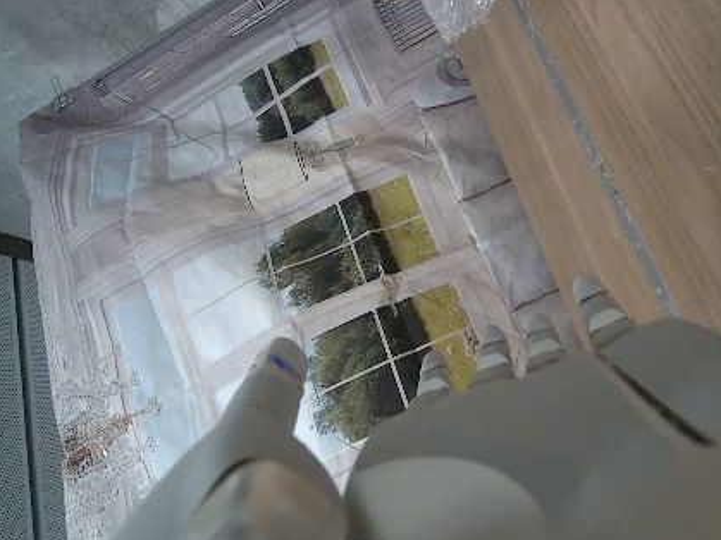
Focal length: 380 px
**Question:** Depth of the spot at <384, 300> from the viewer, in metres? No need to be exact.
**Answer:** 0.56

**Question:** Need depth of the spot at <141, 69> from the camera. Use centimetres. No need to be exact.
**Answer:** 94

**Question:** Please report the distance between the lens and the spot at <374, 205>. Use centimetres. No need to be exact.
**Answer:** 64

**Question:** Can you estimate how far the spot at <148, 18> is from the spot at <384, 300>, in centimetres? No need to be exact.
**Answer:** 91

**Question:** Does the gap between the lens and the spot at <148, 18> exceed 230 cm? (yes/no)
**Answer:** No

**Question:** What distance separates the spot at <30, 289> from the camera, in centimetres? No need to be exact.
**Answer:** 155

